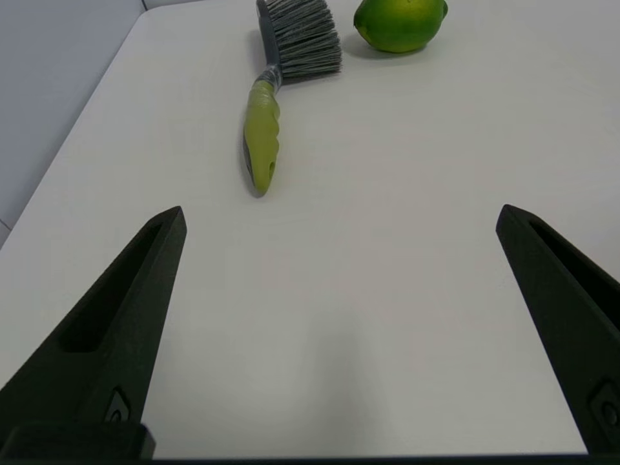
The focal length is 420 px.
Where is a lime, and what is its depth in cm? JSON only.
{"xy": [396, 23], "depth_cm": 38.9}
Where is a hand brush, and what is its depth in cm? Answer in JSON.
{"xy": [301, 44], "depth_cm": 40.5}
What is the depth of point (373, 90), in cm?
40.0
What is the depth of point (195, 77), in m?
0.462
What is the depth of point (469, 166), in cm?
31.9
